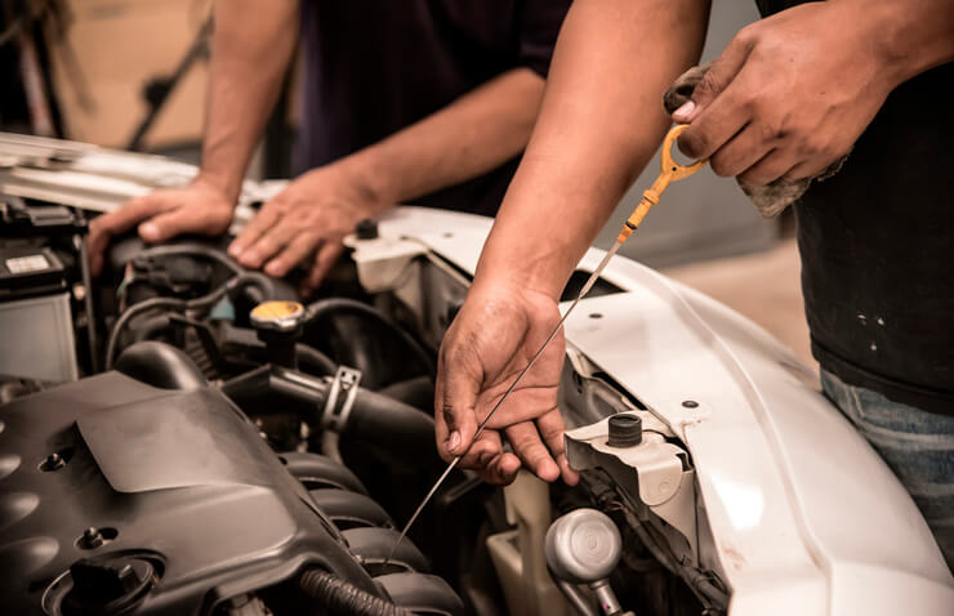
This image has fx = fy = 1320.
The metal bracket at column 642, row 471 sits 90.7 cm from the camera.
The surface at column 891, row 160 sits 95.4 cm from the camera.
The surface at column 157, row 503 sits 90.4 cm from the camera.
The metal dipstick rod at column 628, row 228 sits 105.2 cm from the camera.
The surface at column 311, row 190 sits 148.2 cm from the camera.
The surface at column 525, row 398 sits 110.0 cm from the camera.
